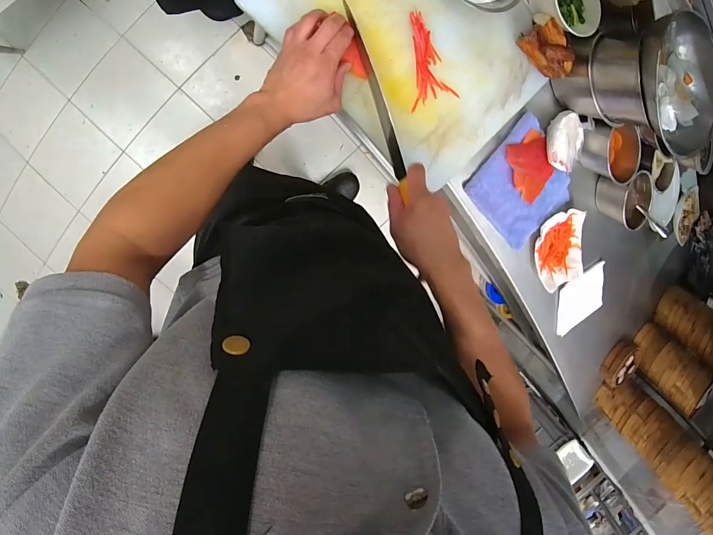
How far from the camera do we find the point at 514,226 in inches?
23.40

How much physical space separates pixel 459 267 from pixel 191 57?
3.657ft

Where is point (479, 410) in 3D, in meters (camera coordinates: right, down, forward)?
(0.096, 0.107, 0.259)

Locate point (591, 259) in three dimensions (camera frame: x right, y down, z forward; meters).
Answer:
(0.529, -0.011, 0.725)

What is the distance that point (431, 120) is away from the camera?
1.546 ft

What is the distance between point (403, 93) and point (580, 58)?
0.301 meters

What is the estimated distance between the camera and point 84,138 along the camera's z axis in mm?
986

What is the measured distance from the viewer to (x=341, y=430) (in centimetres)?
18.1

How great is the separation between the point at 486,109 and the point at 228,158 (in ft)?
1.215

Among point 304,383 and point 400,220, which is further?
point 400,220

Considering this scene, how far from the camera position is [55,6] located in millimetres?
719

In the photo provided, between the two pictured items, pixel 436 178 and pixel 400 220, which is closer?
pixel 400 220

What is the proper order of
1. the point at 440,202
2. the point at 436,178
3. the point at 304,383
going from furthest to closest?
1. the point at 436,178
2. the point at 440,202
3. the point at 304,383

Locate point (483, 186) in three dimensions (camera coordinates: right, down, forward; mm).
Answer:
(202, -122, 556)

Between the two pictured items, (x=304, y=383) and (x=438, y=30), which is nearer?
(x=304, y=383)

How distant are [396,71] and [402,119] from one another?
6.5 cm

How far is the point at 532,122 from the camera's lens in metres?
0.527

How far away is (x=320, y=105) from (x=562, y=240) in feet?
1.706

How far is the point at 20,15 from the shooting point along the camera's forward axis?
1.956 feet

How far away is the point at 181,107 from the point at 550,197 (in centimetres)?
109.5

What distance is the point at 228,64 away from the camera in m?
1.047

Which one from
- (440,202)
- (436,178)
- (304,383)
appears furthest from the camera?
(436,178)

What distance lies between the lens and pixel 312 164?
4.183 ft
